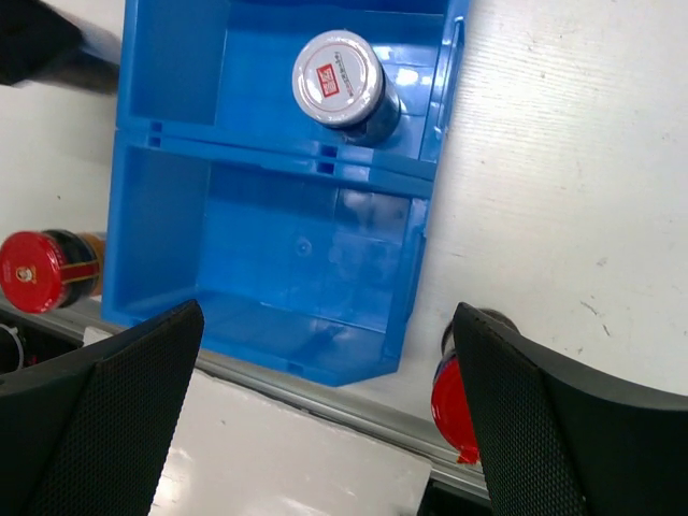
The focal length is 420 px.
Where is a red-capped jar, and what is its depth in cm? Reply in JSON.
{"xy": [51, 268], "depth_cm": 31.8}
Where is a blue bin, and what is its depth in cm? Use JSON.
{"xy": [247, 212], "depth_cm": 41.3}
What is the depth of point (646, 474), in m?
0.057
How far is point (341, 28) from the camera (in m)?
0.369
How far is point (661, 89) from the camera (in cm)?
31.2
